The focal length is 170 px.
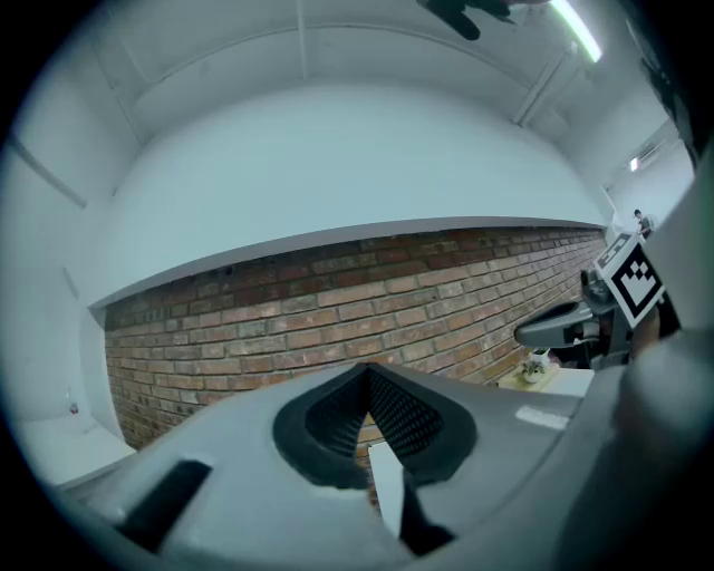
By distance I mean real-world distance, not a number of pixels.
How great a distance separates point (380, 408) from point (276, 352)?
1.656 ft

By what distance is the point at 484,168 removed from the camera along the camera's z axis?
0.620m

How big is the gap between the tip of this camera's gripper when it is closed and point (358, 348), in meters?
0.427

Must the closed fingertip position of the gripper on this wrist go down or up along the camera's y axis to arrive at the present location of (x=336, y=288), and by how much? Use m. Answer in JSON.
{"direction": "up", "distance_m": 0.035}

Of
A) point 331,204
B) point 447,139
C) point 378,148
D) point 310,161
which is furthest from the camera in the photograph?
point 447,139

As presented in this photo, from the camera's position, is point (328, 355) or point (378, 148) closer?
point (328, 355)

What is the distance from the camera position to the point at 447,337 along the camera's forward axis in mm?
538

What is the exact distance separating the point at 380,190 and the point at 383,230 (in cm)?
13.3

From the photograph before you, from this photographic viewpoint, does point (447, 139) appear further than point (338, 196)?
Yes

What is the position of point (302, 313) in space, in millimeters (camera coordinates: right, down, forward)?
(-192, 101, 522)

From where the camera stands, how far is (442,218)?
50.4 centimetres

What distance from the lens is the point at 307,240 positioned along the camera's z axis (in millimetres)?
478

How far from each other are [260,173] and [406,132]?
67.0 cm

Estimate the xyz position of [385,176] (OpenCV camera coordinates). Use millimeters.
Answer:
(79, -365, 520)

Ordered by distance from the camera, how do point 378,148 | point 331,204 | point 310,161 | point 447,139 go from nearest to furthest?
1. point 331,204
2. point 310,161
3. point 378,148
4. point 447,139

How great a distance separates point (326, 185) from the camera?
1.598ft

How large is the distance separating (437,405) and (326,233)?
47.4 cm

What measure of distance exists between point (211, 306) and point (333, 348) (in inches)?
18.84

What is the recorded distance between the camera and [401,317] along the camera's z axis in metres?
0.546

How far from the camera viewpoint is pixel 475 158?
0.634 meters

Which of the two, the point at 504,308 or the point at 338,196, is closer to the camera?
the point at 338,196

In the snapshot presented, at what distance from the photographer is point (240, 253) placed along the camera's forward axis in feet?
1.464

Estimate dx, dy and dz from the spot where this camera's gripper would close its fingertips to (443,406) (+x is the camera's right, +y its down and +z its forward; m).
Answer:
(0.025, -0.002, -0.054)

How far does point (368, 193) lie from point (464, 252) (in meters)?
0.460

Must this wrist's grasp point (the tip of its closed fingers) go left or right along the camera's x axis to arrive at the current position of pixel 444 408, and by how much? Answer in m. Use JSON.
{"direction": "right", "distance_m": 0.025}

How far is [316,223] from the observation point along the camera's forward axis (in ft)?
1.470

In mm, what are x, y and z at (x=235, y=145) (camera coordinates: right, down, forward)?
(-572, -623, 525)
